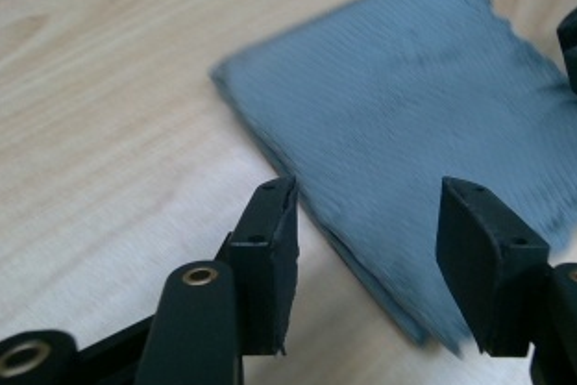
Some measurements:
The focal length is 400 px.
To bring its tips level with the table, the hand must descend 1.8 centimetres.
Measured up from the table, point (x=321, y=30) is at 0.0 centimetres.
